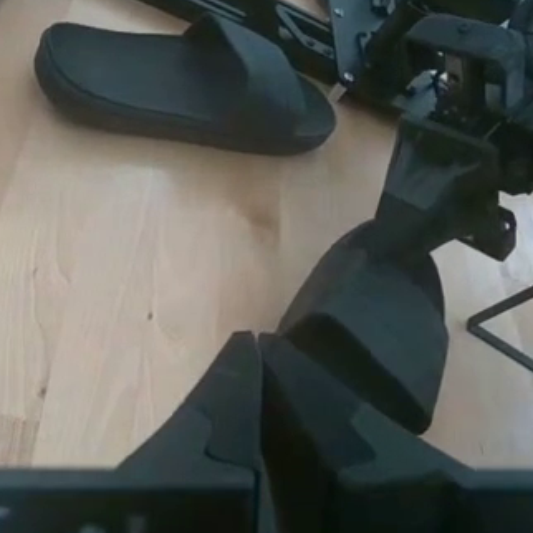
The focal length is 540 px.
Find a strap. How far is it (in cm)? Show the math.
Location: (268, 110)
Edges: (219, 16), (281, 129)
Size in pixels = √((281 - 219)² + (129 - 16)²) = 129 px
True size ≈ 9.2 cm
Depth = focal length · true size / size in pixels = 540 · 9.2 / 129 = 38.5 cm
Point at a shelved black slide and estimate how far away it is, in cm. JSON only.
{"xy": [202, 86], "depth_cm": 38.4}
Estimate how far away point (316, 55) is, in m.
0.496
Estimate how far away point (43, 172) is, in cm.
33.4
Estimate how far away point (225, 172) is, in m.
0.402
